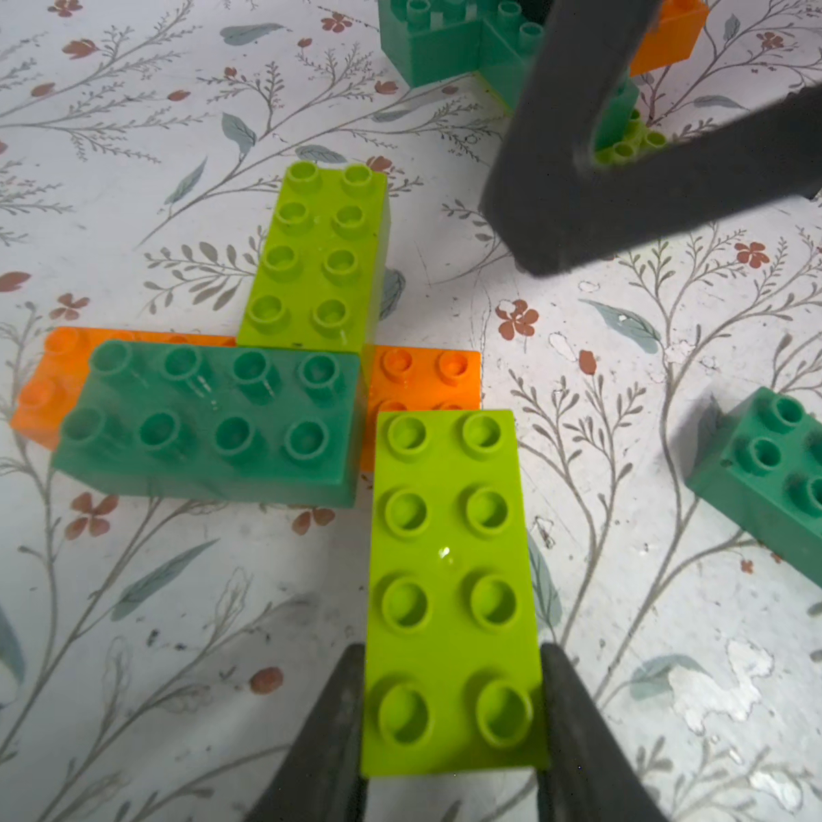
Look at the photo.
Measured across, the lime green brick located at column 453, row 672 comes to 3.0 cm.
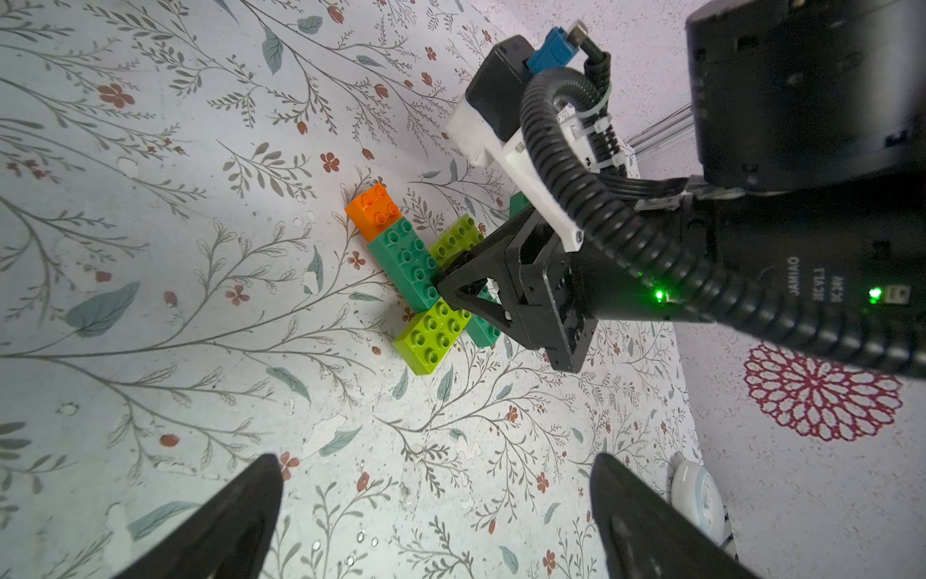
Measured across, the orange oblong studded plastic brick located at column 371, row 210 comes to 3.4 cm.
